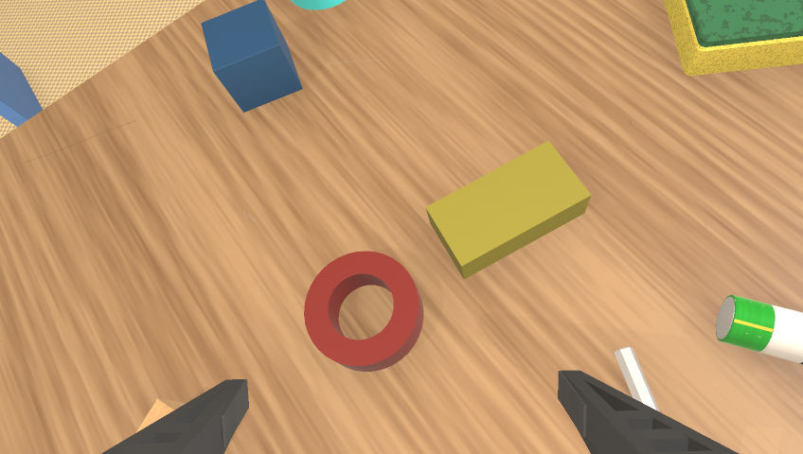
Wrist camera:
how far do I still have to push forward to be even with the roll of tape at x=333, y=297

approximately 117 mm

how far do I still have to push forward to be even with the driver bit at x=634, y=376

approximately 82 mm

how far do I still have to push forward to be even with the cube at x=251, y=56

approximately 173 mm

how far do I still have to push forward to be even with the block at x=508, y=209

approximately 118 mm

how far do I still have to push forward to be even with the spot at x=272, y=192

approximately 171 mm

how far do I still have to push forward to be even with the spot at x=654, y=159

approximately 141 mm

